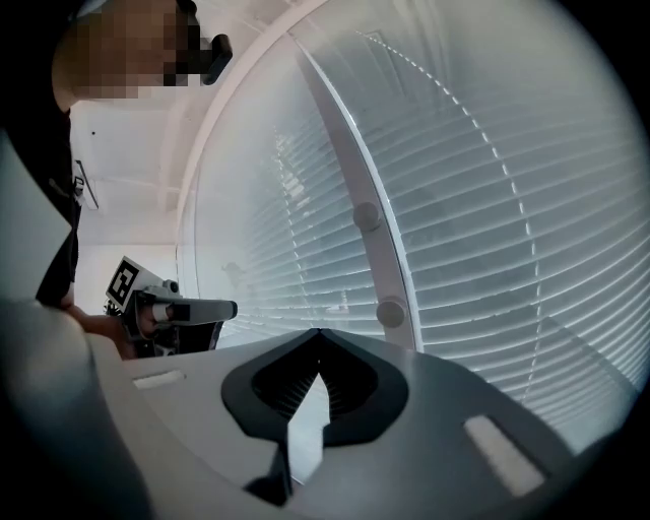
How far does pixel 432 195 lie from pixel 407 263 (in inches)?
3.73

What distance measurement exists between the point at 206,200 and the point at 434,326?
1.09 m

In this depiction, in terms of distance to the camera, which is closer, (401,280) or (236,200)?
(401,280)

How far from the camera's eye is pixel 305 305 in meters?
0.31

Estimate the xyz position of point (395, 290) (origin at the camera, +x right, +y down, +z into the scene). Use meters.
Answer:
(0.096, 0.047, 0.194)

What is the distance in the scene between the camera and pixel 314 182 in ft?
0.96

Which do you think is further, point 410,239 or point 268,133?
point 268,133

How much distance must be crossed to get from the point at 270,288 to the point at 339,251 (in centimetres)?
22.3

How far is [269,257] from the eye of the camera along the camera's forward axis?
382mm

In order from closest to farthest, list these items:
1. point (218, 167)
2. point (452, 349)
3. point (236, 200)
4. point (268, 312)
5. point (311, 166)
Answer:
1. point (452, 349)
2. point (311, 166)
3. point (268, 312)
4. point (236, 200)
5. point (218, 167)

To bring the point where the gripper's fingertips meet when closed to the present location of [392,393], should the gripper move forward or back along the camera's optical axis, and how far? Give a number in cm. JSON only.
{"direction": "back", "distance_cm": 6.4}

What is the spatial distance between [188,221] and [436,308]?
1.74 metres

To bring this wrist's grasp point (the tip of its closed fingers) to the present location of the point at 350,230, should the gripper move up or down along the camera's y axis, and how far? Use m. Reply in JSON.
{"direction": "up", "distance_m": 0.096}

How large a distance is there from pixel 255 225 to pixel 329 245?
0.861 ft

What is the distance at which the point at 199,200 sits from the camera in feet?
2.79

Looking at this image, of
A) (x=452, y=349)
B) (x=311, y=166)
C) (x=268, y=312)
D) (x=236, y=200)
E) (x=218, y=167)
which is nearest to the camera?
(x=452, y=349)

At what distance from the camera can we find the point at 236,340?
524 millimetres

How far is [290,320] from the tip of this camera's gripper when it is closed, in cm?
26.0

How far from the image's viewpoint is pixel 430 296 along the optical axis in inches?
6.74

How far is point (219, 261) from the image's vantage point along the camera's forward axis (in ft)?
1.92

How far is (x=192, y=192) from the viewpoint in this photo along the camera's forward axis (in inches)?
42.30

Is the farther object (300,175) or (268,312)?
(268,312)

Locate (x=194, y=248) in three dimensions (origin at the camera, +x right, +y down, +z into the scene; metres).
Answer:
(-0.915, -0.056, 0.897)

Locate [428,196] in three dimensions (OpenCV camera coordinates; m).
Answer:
(0.134, -0.077, 0.170)

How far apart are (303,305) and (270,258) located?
0.486 feet

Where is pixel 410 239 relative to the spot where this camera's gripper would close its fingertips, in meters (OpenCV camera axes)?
(0.121, -0.076, 0.080)

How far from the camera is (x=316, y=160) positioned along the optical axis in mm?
286
